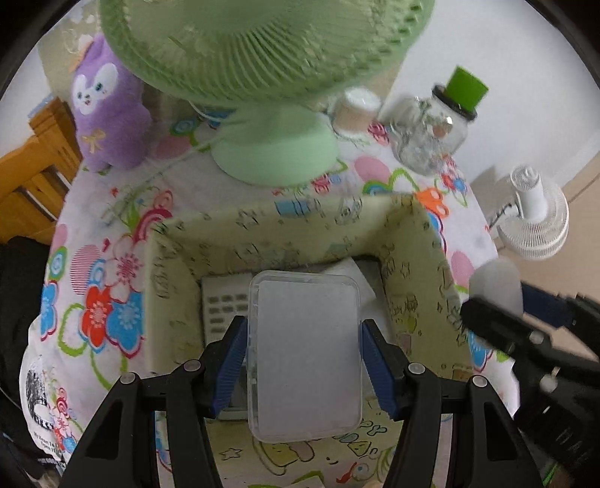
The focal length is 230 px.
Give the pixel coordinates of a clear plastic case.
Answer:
[306, 353]

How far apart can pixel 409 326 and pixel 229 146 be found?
28.4 cm

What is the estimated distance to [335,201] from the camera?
0.142 m

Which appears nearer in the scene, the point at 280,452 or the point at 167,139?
the point at 280,452

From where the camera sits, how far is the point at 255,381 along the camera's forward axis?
91 millimetres

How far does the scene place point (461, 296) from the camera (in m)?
0.245

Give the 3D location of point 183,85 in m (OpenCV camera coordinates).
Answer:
(-0.082, -0.122, 0.108)

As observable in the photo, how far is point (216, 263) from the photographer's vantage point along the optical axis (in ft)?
0.551

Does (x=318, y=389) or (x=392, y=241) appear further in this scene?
(x=392, y=241)

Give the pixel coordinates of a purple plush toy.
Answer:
(105, 109)

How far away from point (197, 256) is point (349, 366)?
4.89 inches

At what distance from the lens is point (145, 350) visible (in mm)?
95

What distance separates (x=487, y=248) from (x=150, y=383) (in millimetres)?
429

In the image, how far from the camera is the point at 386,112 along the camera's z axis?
0.344m

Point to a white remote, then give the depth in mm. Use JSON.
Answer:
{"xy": [222, 304], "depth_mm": 175}

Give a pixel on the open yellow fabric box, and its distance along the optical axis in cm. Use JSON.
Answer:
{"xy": [262, 229], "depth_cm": 14.1}

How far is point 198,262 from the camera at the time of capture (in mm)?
163

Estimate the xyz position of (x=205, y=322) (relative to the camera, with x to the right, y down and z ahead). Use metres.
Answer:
(-0.077, 0.048, 0.169)

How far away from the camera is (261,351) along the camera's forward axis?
0.315 ft

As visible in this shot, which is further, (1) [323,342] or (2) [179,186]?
(2) [179,186]

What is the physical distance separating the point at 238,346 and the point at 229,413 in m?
0.100
